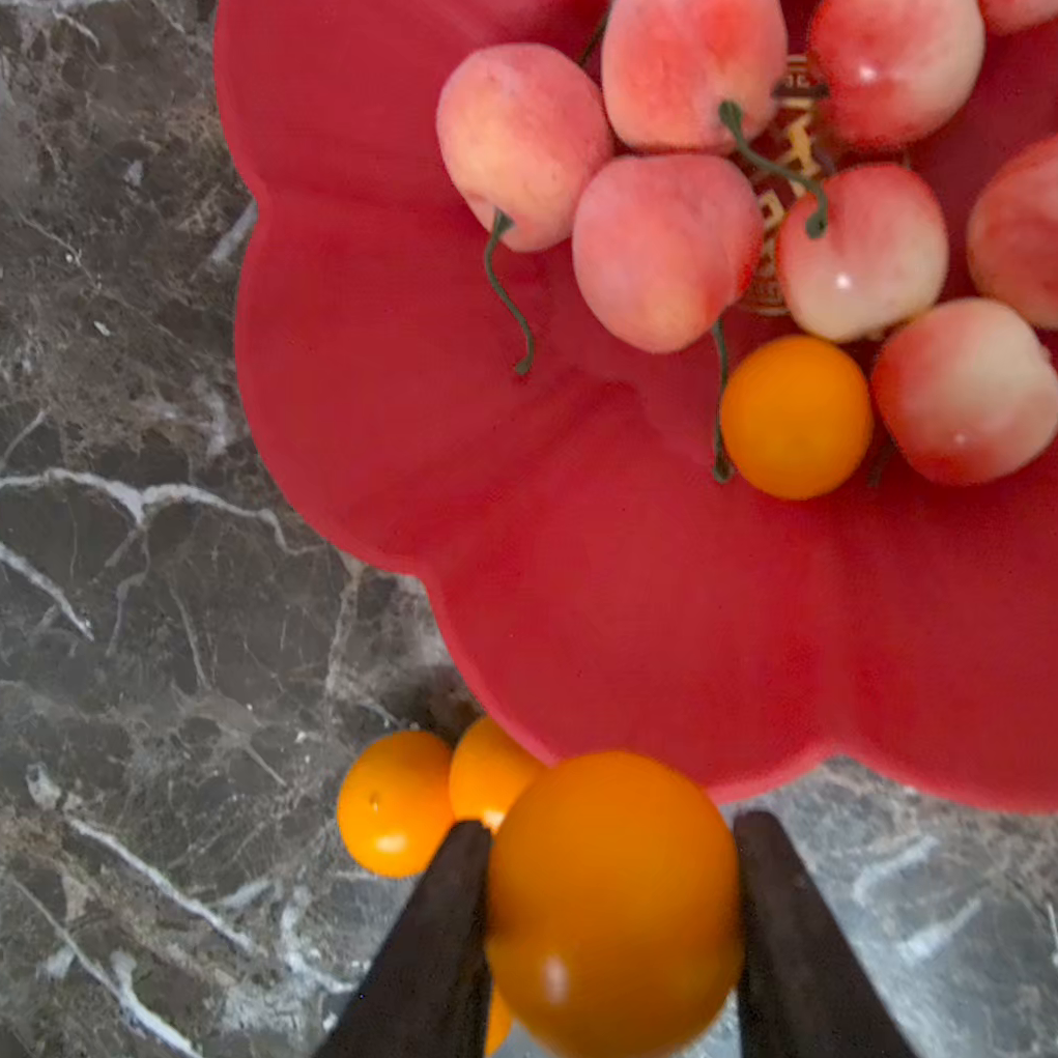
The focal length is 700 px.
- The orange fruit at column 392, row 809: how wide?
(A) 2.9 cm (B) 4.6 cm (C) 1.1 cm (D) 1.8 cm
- A
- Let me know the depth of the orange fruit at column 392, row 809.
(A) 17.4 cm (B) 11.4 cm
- A
